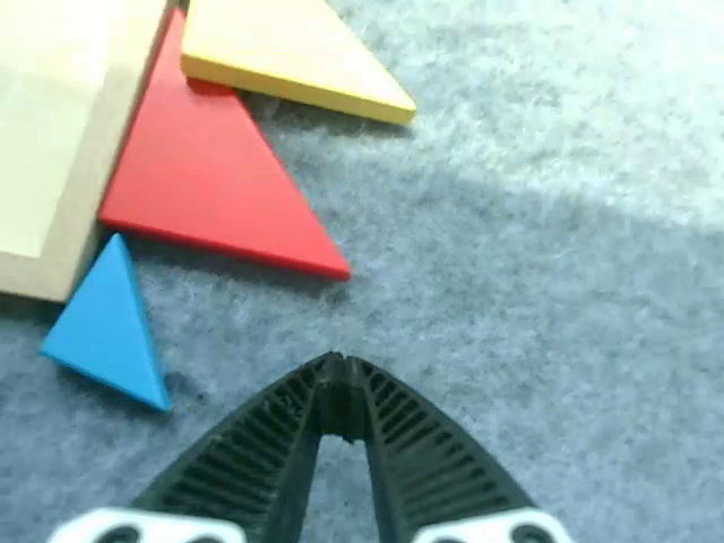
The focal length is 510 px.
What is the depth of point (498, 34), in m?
0.18
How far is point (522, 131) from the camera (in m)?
0.17
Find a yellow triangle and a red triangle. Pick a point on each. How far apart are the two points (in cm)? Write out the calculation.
Yellow triangle: at (290, 50), depth: about 14.9 cm
Red triangle: at (199, 180), depth: about 13.9 cm
Gap in the image plane: about 4.6 cm
Depth gap = 14.9 - 13.9 = 1.0 cm
Distance = sqrt(gap in the image plane^2 + depth gap^2) = sqrt(4.6^2 + 1.0^2) = 4.7 cm
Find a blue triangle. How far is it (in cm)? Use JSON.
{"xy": [98, 338], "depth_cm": 12.8}
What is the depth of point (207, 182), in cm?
13.9
